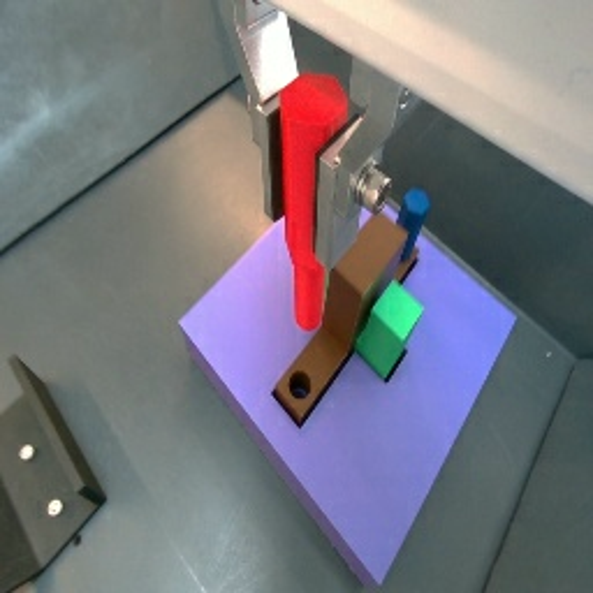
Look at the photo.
Where in the image can you see the purple slab?
=> x=235, y=350
Determine whether the blue peg or the surface at x=464, y=218 is closer to the camera.
=> The blue peg.
What is the depth value of the board seen at x=374, y=427? Roughly is fine.
=> ~12 inches.
In this picture, how far from the camera is the surface at x=54, y=128? Roughly is fine.
=> ~17 inches.
